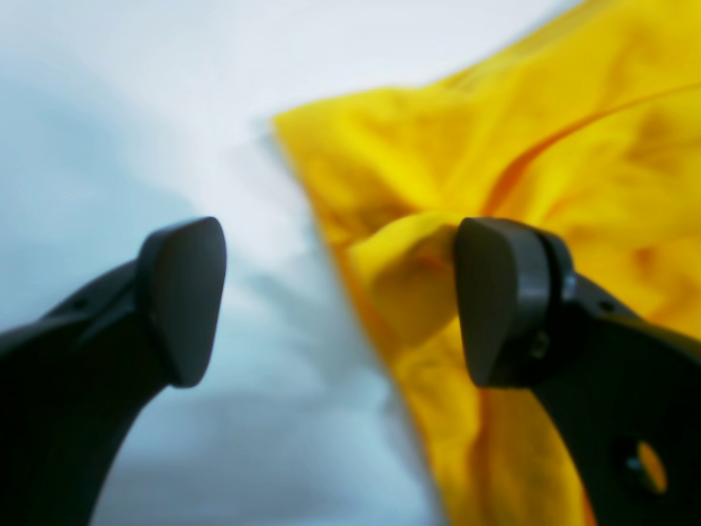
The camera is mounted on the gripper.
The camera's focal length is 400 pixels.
### How far away does the surface at (244,239) sit from the point where this was shot?
A. 29 centimetres
B. 8 centimetres
C. 54 centimetres
D. 15 centimetres
D

### Estimate the camera's range to the surface at (174,361).
A. 8 centimetres
B. 5 centimetres
C. 3 centimetres
A

### Which of the surface at (502,455) or the surface at (59,113) is the shorter distance from the camera?
A. the surface at (502,455)
B. the surface at (59,113)
A

### What's the 3D distance the surface at (496,113) to the surface at (244,239)?
A. 10 centimetres
B. 20 centimetres
C. 39 centimetres
A

### Which of the two, the surface at (496,113) or the surface at (130,492), is further from the camera?
A. the surface at (496,113)
B. the surface at (130,492)
B

### I want to know how far the surface at (326,127) is from the camera.
A. 4 centimetres
B. 13 centimetres
C. 6 centimetres
D. 9 centimetres
B

### distance the surface at (502,455) and the surface at (130,492)
A. 2 centimetres
B. 8 centimetres
C. 16 centimetres
D. 4 centimetres
C

